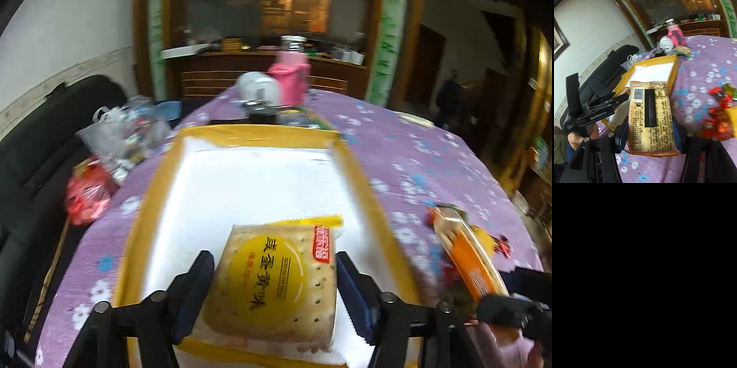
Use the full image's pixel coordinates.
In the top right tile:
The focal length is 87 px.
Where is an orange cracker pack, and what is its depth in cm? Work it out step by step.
Position in the image: (651, 116)
Opposite edges: (628, 119), (672, 119)
Size in the image = 672 - 628 = 44 px
Actual size ≈ 5.4 cm
Depth = focal length * actual size / size in the image = 87 * 5.4 / 44 = 10.7 cm
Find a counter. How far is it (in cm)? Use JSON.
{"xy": [714, 59], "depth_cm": 25.4}
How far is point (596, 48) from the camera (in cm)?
109.9
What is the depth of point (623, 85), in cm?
38.4
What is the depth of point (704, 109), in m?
0.174
